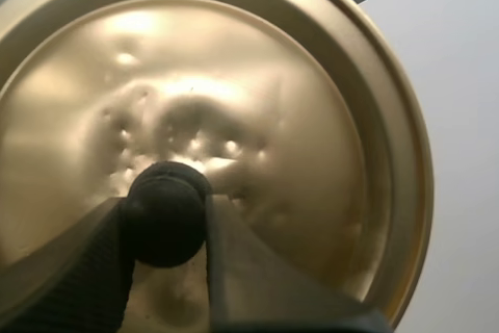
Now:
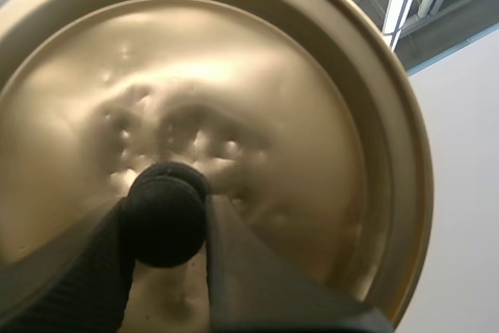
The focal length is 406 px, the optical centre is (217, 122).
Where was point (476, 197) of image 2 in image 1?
hidden
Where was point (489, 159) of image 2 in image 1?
[435, 90]
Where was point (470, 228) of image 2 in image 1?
hidden
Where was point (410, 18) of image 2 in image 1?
out of view
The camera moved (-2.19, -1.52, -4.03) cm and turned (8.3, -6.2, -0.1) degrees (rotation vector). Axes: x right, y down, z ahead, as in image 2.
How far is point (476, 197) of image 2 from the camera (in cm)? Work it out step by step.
In image 1: hidden, so can't triangulate
Estimated depth ~ 46.0 cm
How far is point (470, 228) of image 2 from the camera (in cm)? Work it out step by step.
In image 1: hidden, so can't triangulate
Estimated depth ~ 45.7 cm
